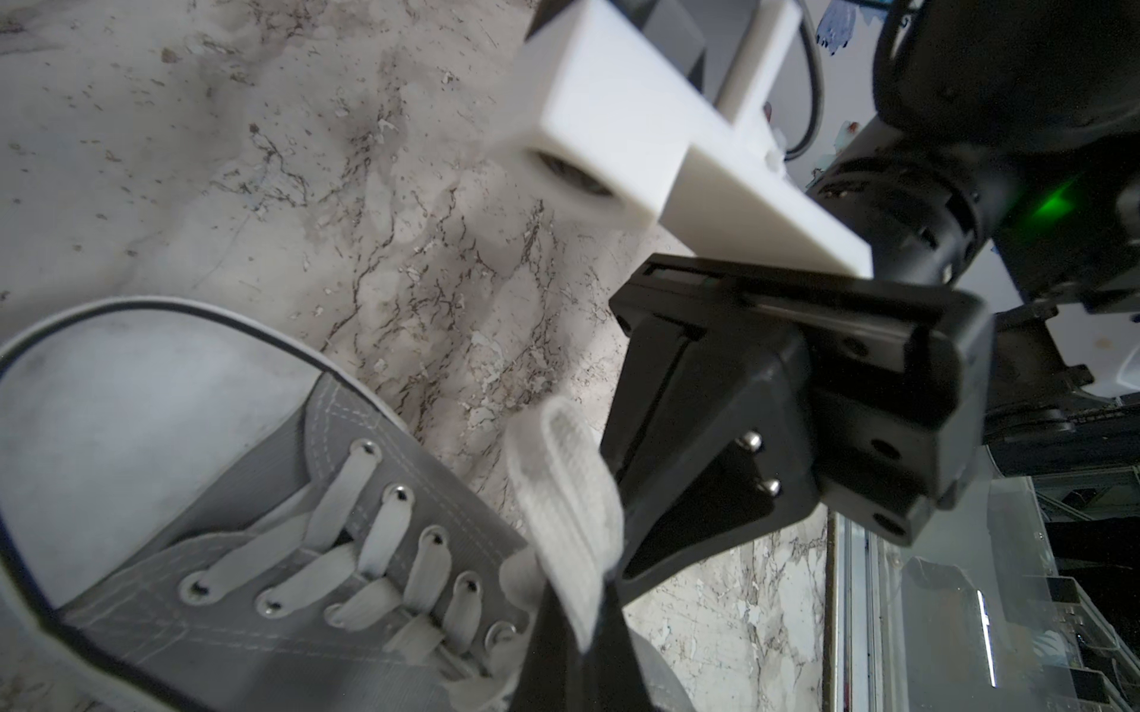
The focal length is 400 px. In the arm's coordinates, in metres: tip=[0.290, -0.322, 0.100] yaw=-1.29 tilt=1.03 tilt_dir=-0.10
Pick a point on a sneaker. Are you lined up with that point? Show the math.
Sneaker: pixel (251, 557)
Where the gripper would land if it went straight down: (512, 585)
Offset right in the image ≈ -0.068 m
Offset up in the image ≈ 0.006 m
Image right, in the arm's axes = (cos(yaw), sin(yaw)) = (cos(-1.29), sin(-1.29)) = (0.277, -0.961)
Image up, in the arm's axes = (-sin(yaw), cos(yaw)) = (0.961, 0.277)
Move = offset right × image right + offset up × image up = -0.068 × (0.277, -0.961) + 0.006 × (0.961, 0.277) = (-0.013, 0.067) m
New position = tip + move = (0.290, -0.322) + (-0.013, 0.067) = (0.277, -0.255) m
Length of the move = √((-0.013)² + 0.067²) = 0.068 m
Lined up (within 0.02 m)? 0.068 ≥ 0.02, so no
